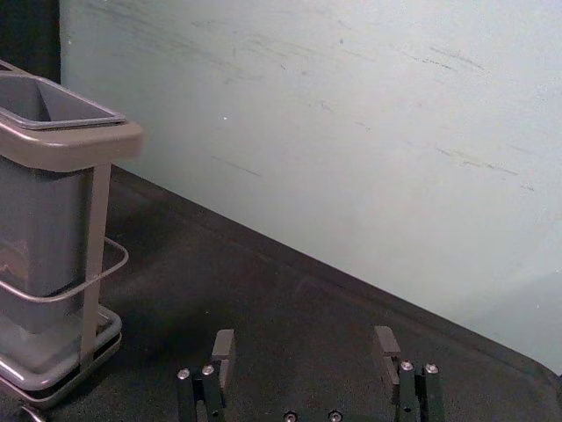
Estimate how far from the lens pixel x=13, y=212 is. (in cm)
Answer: About 15.5 cm.
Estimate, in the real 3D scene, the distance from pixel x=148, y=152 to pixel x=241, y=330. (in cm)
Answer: Close to 63.7 cm.
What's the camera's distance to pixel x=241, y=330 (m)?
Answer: Depth: 0.296 m.
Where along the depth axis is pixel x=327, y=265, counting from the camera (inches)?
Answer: The depth is 16.5 in.
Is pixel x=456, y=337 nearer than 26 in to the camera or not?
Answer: yes
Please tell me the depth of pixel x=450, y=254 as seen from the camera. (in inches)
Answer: Around 26.5 in.
